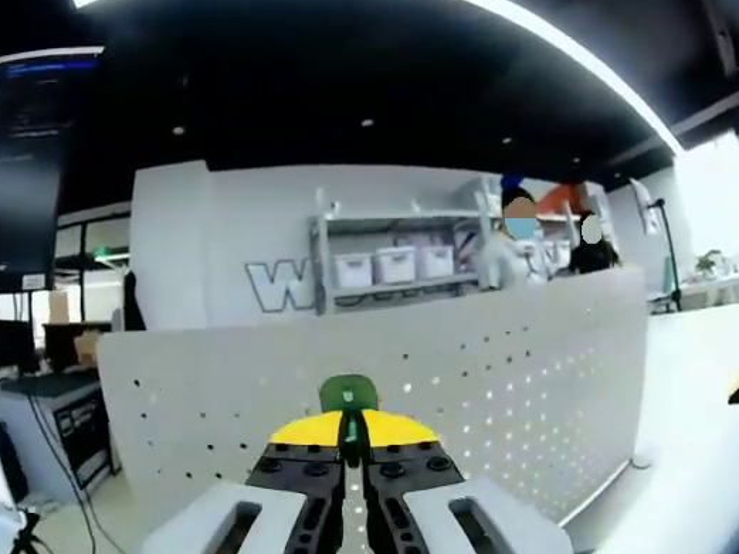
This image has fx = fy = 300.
Taking depth into account, what's the distance between the spot at (x=534, y=397) and the spot at (x=219, y=308), in centimeters? Roughly is fine. Spell it out.
two hundred sixty-four centimetres
Checking: how far is the spot at (x=400, y=472) from my camera right now, in centimeters? Roughly is fine. Spell it out.
six centimetres
Checking: how far is the spot at (x=207, y=318) from my camera right now, in centimeters? Roughly is fine. Spell it out.
two hundred thirty-three centimetres
Need depth of the spot at (x=412, y=363) from the camera. In centimeters, please. Roughly is fine. Spell it out.
twenty-two centimetres
From the camera, how far is the spot at (x=256, y=248), in centimeters? Roughly is fine. Spell it out.
two hundred sixty-one centimetres
Depth reading at the spot at (x=534, y=397), in centimeters? Roughly is fine. Spell it out.
twenty-five centimetres
Determine the distance from the spot at (x=135, y=224) to the spot at (x=400, y=472). In centimeters, please. Roughly is fine. Spell it out.
three hundred one centimetres
